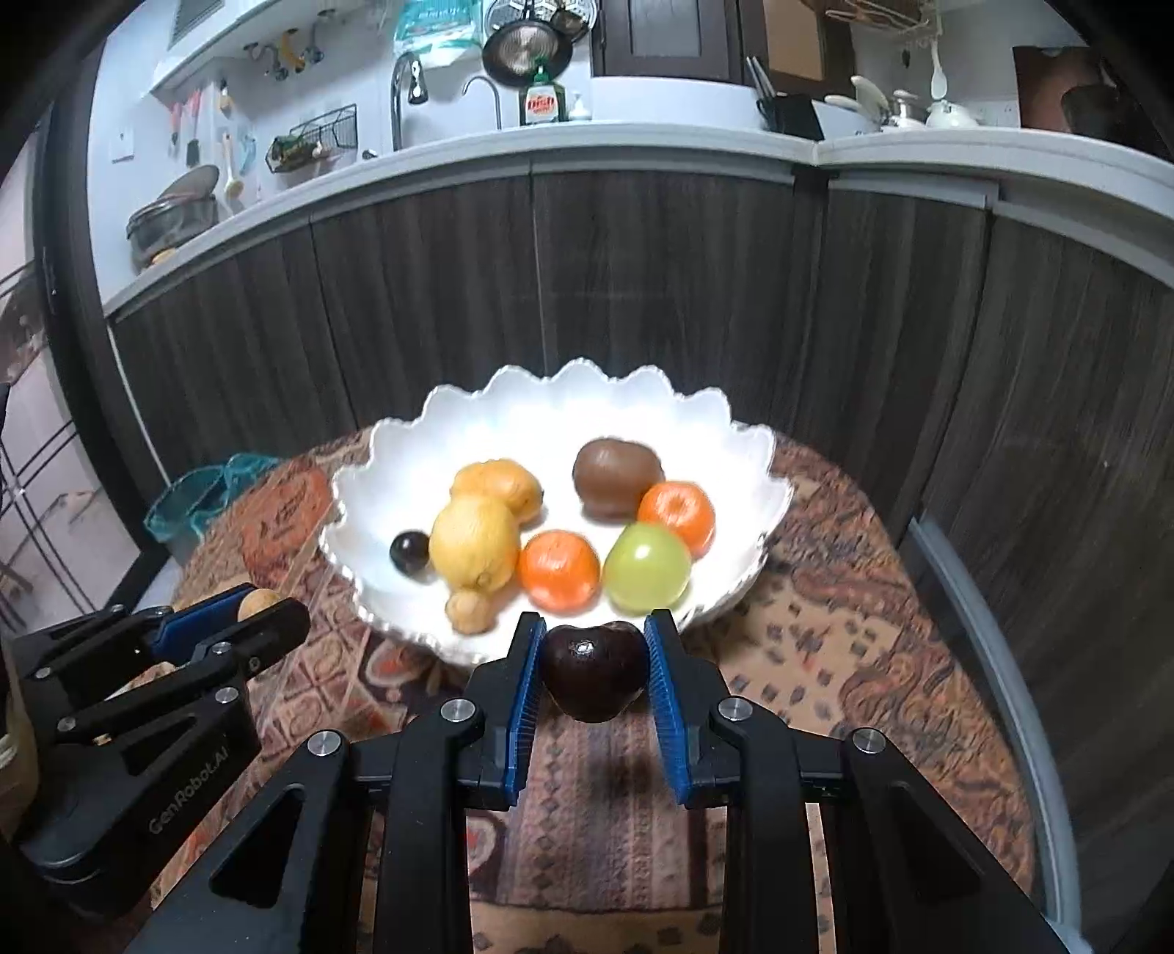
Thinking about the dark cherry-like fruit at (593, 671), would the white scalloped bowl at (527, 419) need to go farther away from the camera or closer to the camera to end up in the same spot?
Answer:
Closer.
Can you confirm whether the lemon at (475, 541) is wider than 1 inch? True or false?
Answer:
True.
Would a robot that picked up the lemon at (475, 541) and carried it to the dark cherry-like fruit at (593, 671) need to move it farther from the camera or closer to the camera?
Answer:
Closer.
